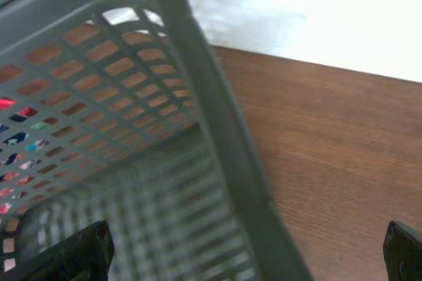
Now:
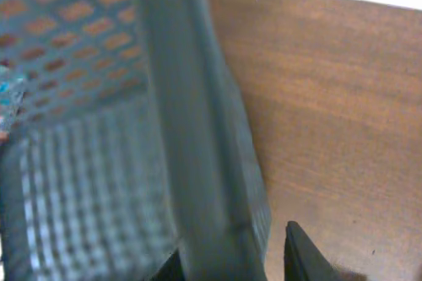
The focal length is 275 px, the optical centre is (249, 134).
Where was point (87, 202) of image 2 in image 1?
hidden
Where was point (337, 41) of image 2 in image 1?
[320, 100]
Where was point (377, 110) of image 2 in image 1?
[356, 158]
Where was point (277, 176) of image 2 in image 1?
hidden
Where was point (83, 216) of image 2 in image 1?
hidden
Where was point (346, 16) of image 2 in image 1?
[327, 80]
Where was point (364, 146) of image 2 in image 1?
[346, 189]
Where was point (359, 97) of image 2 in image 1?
[340, 147]
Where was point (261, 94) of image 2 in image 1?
[256, 144]
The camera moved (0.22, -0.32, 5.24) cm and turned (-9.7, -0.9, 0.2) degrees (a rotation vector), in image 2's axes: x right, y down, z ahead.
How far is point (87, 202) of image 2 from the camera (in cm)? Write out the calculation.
Match in image 1: hidden, so can't triangulate
Depth ≈ 37.0 cm
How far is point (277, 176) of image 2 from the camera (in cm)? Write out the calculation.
Match in image 1: hidden, so can't triangulate
Depth ≈ 33.2 cm
